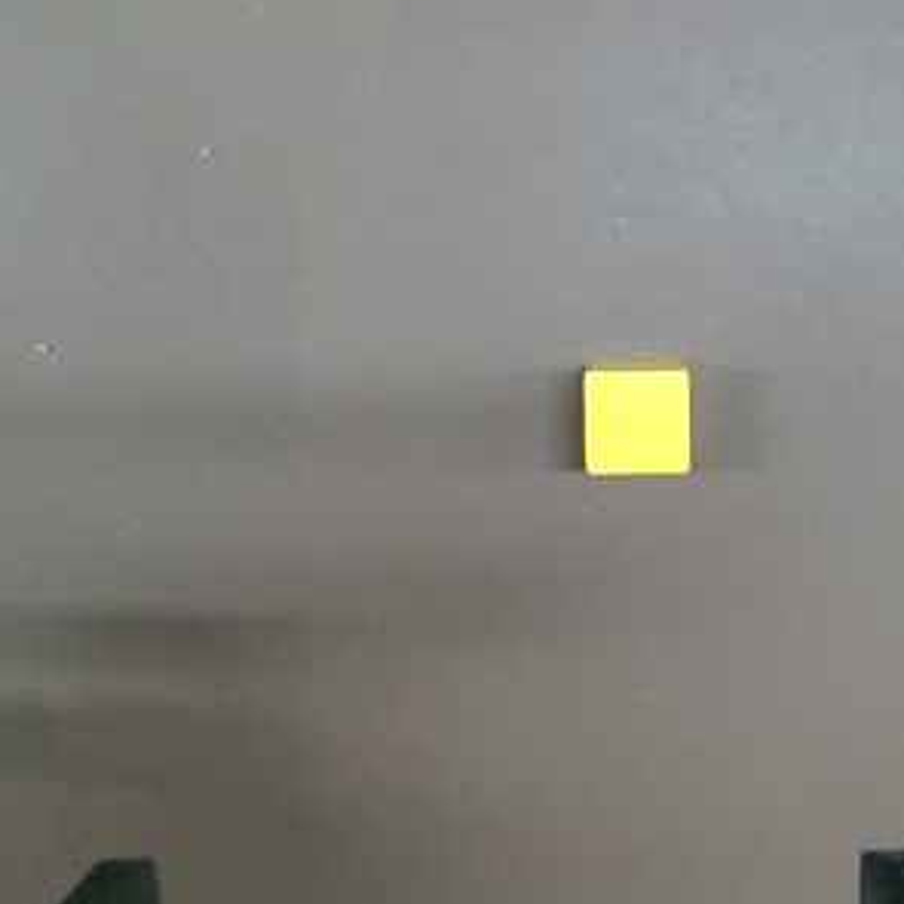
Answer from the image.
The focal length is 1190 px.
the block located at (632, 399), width 0.050 m.
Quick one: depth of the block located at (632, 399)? 0.569 m.
